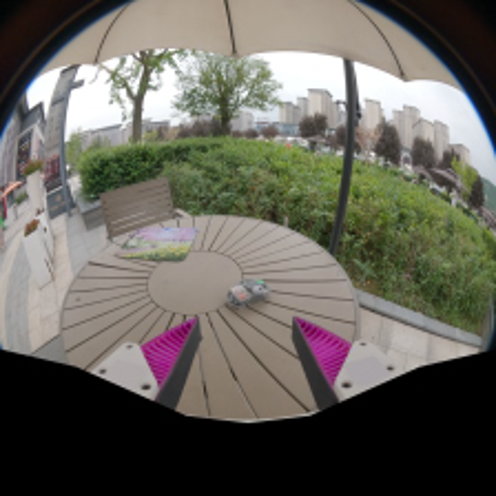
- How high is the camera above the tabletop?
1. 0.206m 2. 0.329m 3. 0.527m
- 2
